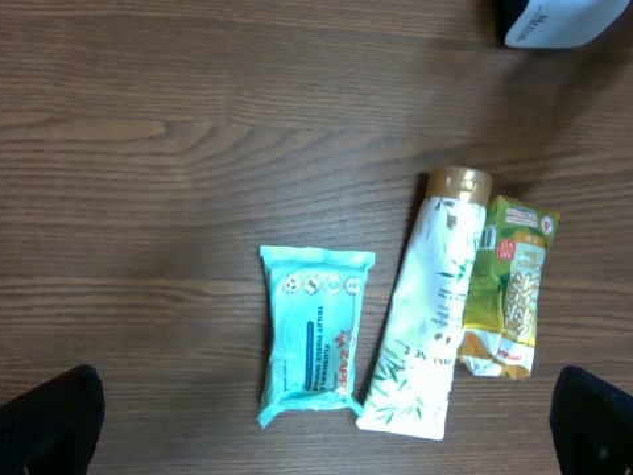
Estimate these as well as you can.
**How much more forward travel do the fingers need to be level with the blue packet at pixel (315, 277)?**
20.2cm

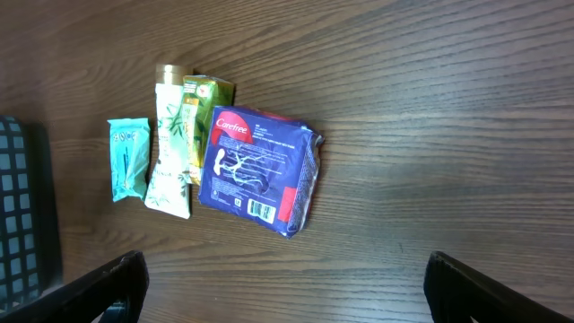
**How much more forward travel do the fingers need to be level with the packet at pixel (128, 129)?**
34.7cm

